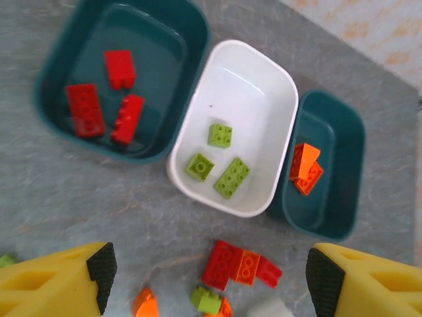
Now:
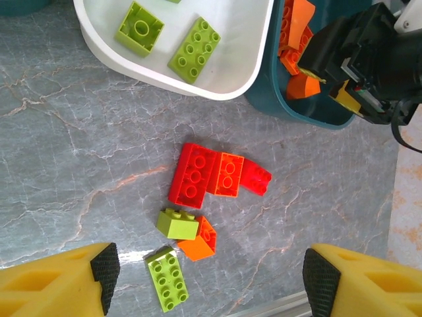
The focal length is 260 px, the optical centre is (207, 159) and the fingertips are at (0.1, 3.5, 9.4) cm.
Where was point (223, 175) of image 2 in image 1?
[243, 267]
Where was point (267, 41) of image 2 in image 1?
[280, 177]
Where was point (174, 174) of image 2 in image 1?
[208, 261]
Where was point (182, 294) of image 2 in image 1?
out of view
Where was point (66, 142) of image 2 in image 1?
[145, 231]
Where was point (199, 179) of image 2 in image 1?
[225, 267]
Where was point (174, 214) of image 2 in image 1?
[204, 292]
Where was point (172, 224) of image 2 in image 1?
[202, 299]
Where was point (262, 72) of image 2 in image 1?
[276, 196]
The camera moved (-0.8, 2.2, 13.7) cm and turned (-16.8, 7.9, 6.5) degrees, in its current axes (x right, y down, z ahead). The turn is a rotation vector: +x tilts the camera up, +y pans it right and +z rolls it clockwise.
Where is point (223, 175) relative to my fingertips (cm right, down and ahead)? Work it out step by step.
In image 1: (243, 267)
Lens distortion: small, but the parallax is too slight for a reliable depth
Depth ≈ 29.3 cm
Right of the camera = (x - centre x) * depth / focal length = (223 - 207) * 29.3 / 260 = 1.8 cm
Down from the camera = (y - centre y) * depth / focal length = (175 - 159) * 29.3 / 260 = 1.8 cm
From the fingertips = (right, down, depth) - fingertips = (1.8, 1.8, 29.3) - (0.1, 3.5, 9.4) = (1.7, -1.7, 19.9) cm
Between the fingers? no
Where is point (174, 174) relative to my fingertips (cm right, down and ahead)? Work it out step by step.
In image 1: (208, 261)
Lens distortion: small
Corrected for the turn = (208, 261) rotated by (16.8, -7.9, -6.5) degrees = (180, 182)
Shift in y = 182 - 174 = 8 px, too small to triangulate
Depth ≈ 27.6 cm
Right of the camera = (x - centre x) * depth / focal length = (174 - 207) * 27.6 / 260 = -3.5 cm
Down from the camera = (y - centre y) * depth / focal length = (174 - 159) * 27.6 / 260 = 1.6 cm
From the fingertips = (right, down, depth) - fingertips = (-3.5, 1.6, 27.6) - (0.1, 3.5, 9.4) = (-3.6, -1.9, 18.2) cm
Between the fingers? no
